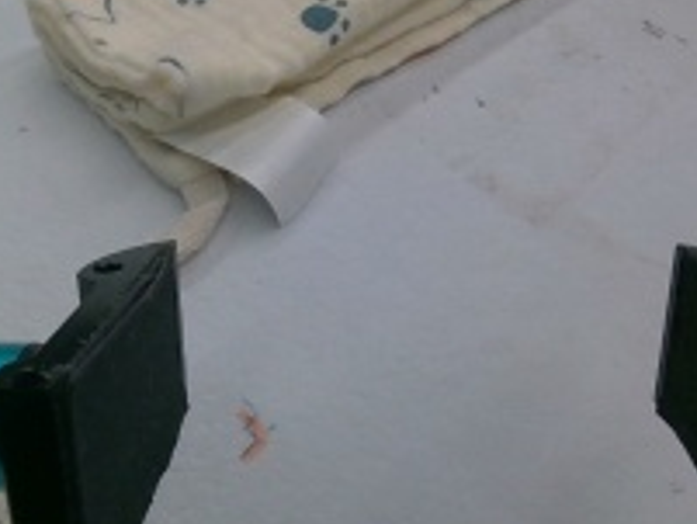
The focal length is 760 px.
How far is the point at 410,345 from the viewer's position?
172 millimetres

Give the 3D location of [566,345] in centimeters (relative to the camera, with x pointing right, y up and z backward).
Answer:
(5.0, -1.9, -17.4)

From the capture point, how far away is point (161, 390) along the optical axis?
0.09 meters

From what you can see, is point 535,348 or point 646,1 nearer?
point 535,348

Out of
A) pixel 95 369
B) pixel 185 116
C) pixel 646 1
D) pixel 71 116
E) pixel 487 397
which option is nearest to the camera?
pixel 95 369

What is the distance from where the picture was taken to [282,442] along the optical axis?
156 millimetres

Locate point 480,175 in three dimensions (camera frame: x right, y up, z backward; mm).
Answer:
(36, 24, -205)

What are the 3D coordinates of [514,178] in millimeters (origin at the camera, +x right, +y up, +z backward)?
(45, 23, -205)

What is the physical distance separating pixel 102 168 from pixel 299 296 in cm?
6.7

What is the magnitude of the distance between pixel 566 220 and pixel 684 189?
38 millimetres

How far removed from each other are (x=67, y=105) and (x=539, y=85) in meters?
0.14

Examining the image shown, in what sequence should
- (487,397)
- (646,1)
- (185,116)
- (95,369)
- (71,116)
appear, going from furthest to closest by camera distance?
(646,1), (71,116), (185,116), (487,397), (95,369)

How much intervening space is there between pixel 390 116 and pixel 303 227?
0.05 m

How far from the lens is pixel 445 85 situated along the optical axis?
0.748 ft

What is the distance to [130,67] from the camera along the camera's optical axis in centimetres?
18.8

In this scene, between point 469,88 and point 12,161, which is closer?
point 12,161

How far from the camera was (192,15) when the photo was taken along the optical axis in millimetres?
212

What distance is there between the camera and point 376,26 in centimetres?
21.9

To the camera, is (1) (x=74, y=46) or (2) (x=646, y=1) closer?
(1) (x=74, y=46)

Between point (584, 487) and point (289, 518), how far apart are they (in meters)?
0.06

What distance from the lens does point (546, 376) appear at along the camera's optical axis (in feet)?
0.55

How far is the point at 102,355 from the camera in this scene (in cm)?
7.6

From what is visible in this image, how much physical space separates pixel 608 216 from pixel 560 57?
6.6cm
